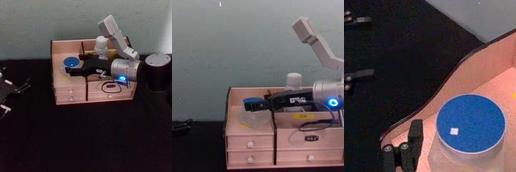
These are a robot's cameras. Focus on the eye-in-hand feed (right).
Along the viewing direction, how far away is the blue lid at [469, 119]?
I'd estimate 170 mm.

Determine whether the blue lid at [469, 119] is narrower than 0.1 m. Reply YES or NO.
YES

